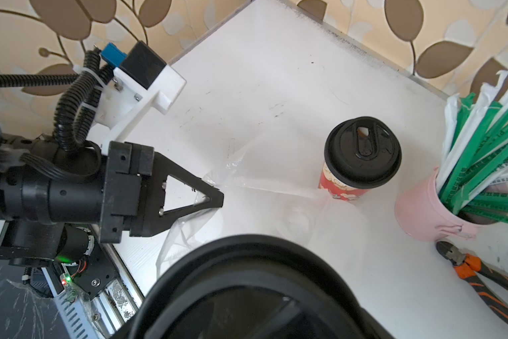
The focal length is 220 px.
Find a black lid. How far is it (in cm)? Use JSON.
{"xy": [362, 158], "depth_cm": 26.2}
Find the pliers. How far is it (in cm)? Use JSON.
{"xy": [467, 264], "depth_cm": 35.8}
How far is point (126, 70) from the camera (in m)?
0.181
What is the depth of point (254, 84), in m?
0.547
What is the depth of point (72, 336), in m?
0.394
